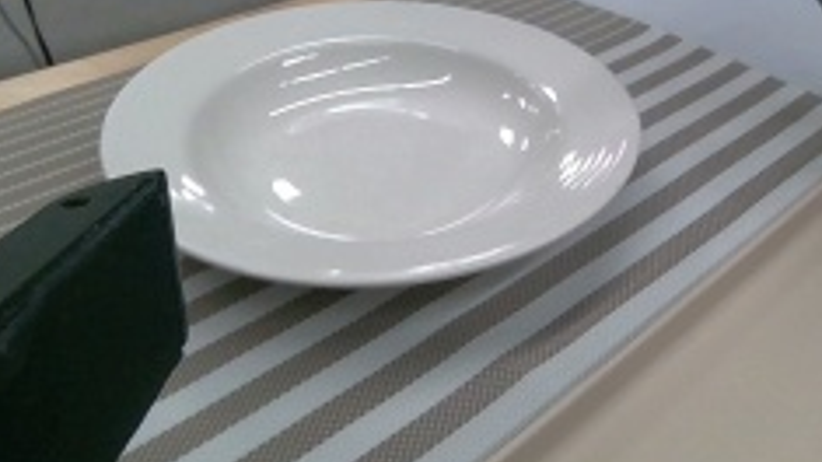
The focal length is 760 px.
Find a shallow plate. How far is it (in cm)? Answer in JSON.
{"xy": [386, 141], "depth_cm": 34.8}
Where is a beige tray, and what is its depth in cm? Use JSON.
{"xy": [778, 456], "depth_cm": 22.2}
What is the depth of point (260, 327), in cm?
25.8
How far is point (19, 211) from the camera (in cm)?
30.4
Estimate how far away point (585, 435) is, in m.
0.225
